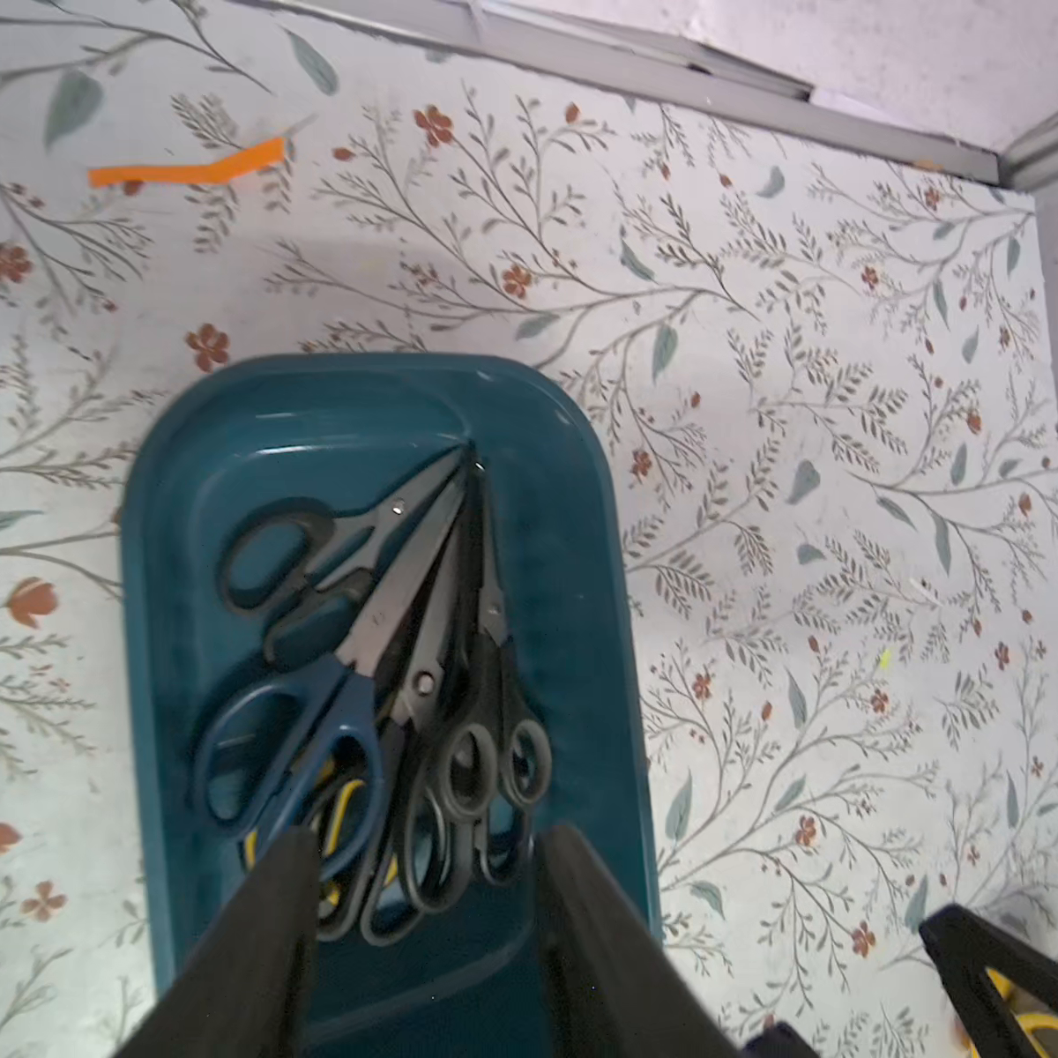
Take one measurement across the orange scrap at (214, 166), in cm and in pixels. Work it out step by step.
Actual size ≈ 6.8 cm
Edges: (100, 187), (287, 154)
Size in the image = √((287 − 100)² + (187 − 154)²) = 190 px
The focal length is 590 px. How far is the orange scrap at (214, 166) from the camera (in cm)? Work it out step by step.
Distance = focal length × actual size ÷ size in the image = 590 × 6.8 ÷ 190 = 21.1 cm
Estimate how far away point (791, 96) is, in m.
0.346
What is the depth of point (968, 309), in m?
0.371
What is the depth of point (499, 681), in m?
0.247
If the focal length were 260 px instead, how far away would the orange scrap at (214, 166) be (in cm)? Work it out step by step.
Distance = focal length × actual size ÷ size in the image = 260 × 6.8 ÷ 190 = 9.3 cm
